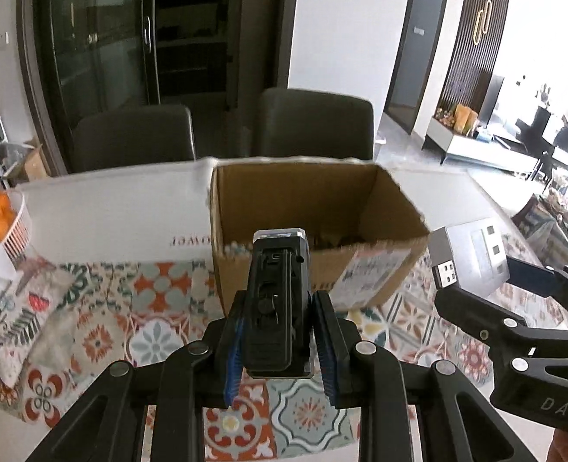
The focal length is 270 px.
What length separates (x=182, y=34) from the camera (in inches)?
92.32

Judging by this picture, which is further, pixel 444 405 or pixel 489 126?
pixel 489 126

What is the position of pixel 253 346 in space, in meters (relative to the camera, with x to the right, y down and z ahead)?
(-0.011, 0.042, 0.090)

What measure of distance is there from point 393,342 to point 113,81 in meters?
1.733

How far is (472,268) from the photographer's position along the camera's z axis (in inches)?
4.86

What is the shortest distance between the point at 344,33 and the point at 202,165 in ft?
3.657

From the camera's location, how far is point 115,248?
0.405m

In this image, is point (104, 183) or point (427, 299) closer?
point (427, 299)

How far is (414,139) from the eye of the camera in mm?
2716

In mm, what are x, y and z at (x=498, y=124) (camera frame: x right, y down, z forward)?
(2804, -1390, 2447)

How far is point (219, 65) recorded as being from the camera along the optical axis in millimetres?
2713

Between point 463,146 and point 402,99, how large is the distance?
1518 mm

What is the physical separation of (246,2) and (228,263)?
5.011 feet

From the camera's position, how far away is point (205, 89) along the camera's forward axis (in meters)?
2.901

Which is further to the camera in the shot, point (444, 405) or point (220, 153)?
point (220, 153)

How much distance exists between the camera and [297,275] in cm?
11.3

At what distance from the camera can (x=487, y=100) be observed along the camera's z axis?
2.123 meters
